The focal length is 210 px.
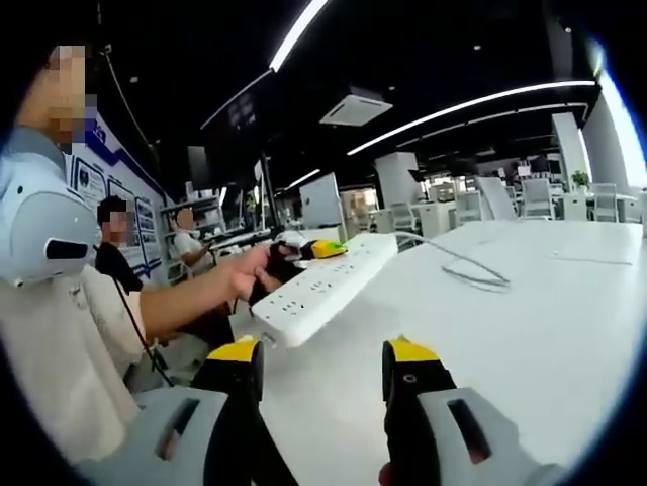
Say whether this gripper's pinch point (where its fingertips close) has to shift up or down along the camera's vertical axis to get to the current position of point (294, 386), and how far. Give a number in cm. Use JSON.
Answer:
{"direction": "down", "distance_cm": 9.3}

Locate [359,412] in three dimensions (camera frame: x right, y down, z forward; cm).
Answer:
(3.1, 14.3, 14.1)

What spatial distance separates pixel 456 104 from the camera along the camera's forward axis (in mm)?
2787

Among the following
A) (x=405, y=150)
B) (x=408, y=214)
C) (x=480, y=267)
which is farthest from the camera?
(x=405, y=150)

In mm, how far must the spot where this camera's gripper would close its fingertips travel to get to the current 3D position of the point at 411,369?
58

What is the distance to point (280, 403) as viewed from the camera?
16.6 cm

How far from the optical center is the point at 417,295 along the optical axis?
34.2 cm

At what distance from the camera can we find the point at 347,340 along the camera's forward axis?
0.262m

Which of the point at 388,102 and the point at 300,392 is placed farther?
the point at 388,102

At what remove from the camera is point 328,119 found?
316.8 centimetres

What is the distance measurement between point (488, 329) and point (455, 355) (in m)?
0.066

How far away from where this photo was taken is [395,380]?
0.072m

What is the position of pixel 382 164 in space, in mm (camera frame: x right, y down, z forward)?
(1828, -2522, 6030)

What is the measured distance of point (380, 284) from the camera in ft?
1.431

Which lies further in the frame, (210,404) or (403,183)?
(403,183)

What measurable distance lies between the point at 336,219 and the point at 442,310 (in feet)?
7.384

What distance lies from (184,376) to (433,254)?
1.659m

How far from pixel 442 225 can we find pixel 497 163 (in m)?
3.233

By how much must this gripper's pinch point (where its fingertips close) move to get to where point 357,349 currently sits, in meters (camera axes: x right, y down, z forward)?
(0.031, 0.071, 0.110)

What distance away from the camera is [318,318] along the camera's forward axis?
0.621 feet

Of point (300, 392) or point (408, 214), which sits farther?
point (408, 214)

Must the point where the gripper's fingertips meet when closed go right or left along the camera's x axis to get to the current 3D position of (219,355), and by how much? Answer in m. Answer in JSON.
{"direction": "left", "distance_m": 0.057}

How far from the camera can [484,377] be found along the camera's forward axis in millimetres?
126

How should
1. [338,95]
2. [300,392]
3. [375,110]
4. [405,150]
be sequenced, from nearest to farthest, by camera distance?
[300,392], [338,95], [375,110], [405,150]

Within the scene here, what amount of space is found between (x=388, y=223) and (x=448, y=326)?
4188mm

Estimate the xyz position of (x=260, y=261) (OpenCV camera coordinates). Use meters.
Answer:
(-0.099, 0.024, 0.325)

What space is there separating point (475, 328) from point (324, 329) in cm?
21.5
